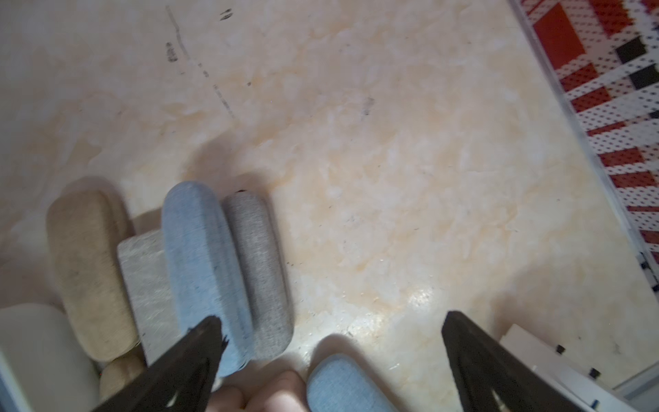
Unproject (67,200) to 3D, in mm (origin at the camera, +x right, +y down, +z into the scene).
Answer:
(-273, -2, 238)

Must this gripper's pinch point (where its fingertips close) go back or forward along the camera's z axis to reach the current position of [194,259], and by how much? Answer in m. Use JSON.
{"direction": "forward", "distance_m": 0.097}

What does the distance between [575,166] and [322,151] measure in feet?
0.983

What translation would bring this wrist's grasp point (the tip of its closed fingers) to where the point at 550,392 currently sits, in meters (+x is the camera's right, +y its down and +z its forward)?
(0.055, -0.006, -0.037)

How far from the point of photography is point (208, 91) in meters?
0.271

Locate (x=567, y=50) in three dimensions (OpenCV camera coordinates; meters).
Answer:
(0.293, -0.176, 0.285)

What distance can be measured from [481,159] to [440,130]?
0.057 m

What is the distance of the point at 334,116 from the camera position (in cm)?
27.2

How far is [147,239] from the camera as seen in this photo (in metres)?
0.233

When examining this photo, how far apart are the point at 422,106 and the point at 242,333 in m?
0.290

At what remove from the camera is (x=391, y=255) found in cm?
26.7

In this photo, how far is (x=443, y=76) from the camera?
0.276 m

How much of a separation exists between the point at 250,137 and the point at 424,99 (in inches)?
8.24

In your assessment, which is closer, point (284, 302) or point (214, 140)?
point (284, 302)

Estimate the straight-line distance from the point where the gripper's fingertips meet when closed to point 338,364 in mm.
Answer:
178

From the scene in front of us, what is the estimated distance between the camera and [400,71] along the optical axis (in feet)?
0.902

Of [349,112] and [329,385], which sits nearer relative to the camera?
[329,385]

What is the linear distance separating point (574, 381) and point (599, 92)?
30.2 centimetres

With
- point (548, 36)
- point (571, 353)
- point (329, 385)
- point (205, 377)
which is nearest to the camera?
point (205, 377)

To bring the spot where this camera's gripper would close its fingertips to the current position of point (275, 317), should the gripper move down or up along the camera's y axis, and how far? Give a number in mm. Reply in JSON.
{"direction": "down", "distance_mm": 56}

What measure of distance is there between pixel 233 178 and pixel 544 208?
36.5cm

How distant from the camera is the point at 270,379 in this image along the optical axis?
0.857ft

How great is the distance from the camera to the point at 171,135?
269 millimetres

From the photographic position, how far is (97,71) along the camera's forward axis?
0.890ft

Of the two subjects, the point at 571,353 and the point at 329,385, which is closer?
the point at 329,385

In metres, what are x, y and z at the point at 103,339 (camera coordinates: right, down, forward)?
(-0.223, 0.124, 0.225)

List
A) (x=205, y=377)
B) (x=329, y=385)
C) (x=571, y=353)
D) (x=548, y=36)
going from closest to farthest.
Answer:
1. (x=205, y=377)
2. (x=329, y=385)
3. (x=571, y=353)
4. (x=548, y=36)
